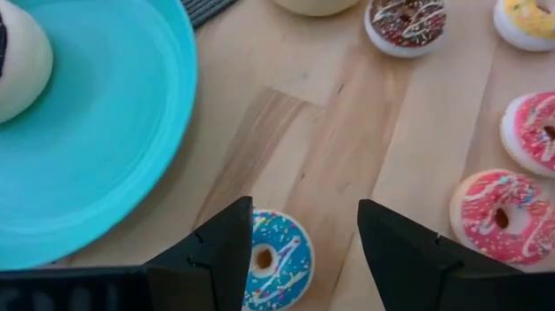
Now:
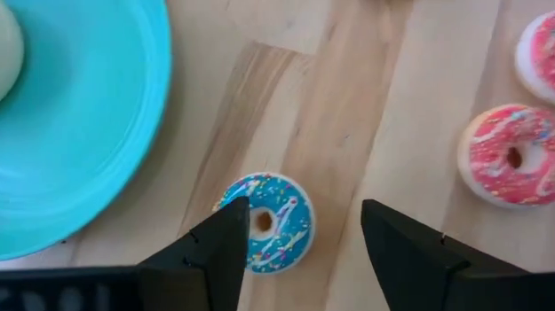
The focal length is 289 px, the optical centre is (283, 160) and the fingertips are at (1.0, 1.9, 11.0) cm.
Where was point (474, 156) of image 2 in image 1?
[466, 213]
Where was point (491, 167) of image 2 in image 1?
[481, 225]
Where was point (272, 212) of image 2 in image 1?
[274, 250]
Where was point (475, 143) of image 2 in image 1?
[467, 201]
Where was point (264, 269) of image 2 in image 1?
[261, 308]
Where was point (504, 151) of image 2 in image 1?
[493, 211]
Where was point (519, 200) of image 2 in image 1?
[507, 259]
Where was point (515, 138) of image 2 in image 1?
[503, 200]
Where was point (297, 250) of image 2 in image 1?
[296, 290]
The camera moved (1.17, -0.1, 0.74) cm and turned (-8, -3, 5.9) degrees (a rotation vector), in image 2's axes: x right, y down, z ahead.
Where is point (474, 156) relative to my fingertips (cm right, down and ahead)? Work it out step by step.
In image 1: (466, 213)
Lens distortion: small
Corrected for the turn = (466, 213) rotated by (8, 3, -5.9) degrees = (488, 153)
Disparity in x = 488 - 474 = 14 px
Pixels from centre = 488 - 283 = 205 px
Depth = (focal length × move right - pixels from centre × move ahead) / disparity = (289 × 1.17 - 205 × 0.74) / 14 = (338.13 - 151.7) / 14 = 186.43 / 14 = 13.3 cm
Right of the camera = (x - centre x) × depth / focal length = (474 - 283) × 13.3 / 289 = 8.8 cm
Down from the camera = (y - centre y) × depth / focal length = (156 - 160) × 13.3 / 289 = -0.2 cm
From the fingertips = (right, down, depth) - fingertips = (8.8, -0.2, 13.3) - (1.0, 1.9, 11.0) = (7.8, -2.1, 2.3) cm
Between the fingers? no
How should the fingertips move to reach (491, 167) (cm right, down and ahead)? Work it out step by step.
In image 1: (481, 225)
Lens distortion: small
Corrected for the turn = (481, 225) rotated by (8, 3, -5.9) degrees = (504, 164)
Disparity in x = 504 - 491 = 13 px
Pixels from centre = 504 - 283 = 221 px
Depth = (focal length × move right - pixels from centre × move ahead) / disparity = (289 × 1.17 - 221 × 0.74) / 13 = (338.13 - 163.54) / 13 = 174.59 / 13 = 13.4 cm
Right of the camera ≈ 9.8 cm
Down from the camera ≈ 0.3 cm
From the fingertips = (right, down, depth) - fingertips = (9.8, 0.3, 13.4) - (1.0, 1.9, 11.0) = (8.8, -1.6, 2.4) cm
Between the fingers? no
